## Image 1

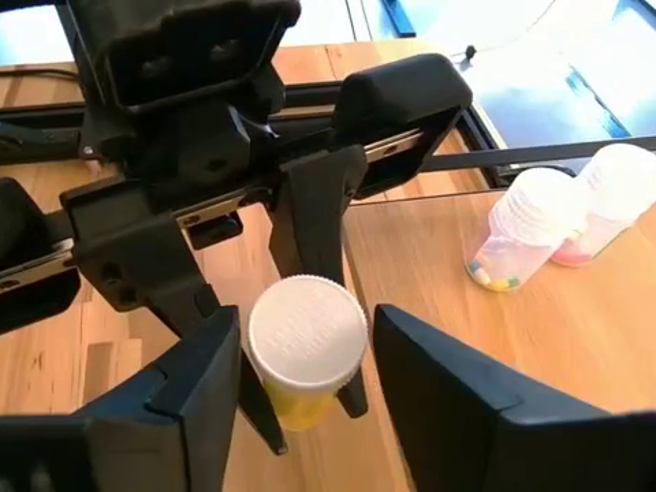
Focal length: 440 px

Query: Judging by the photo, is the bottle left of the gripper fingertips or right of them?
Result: right
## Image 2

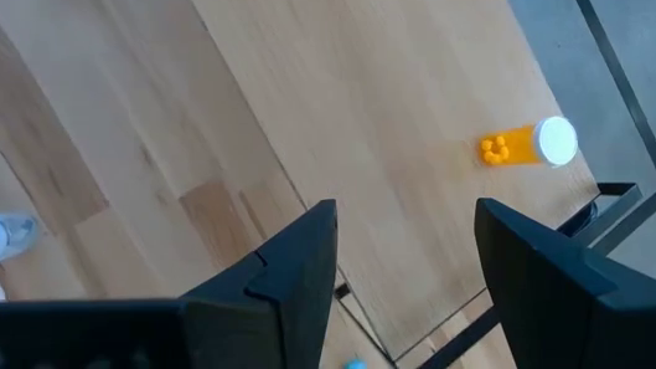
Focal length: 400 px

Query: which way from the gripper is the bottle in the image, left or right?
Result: left
